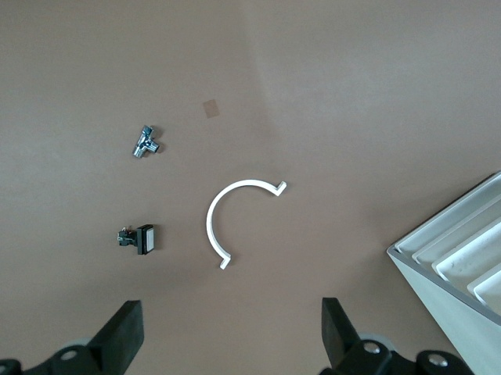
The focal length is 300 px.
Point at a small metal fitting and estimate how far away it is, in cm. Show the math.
Location: (145, 144)
Edges: (138, 140), (158, 149)
Span in pixels = sqrt((158 - 138)^2 + (149 - 140)^2) = 22 px
Actual span: about 3.8 cm
Depth = focal length * actual span / span in pixels = 300 * 3.8 / 22 = 51.8 cm
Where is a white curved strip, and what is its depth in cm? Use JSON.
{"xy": [277, 191], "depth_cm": 55.2}
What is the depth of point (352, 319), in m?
0.60
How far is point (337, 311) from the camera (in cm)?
13.2
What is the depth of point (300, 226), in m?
0.58
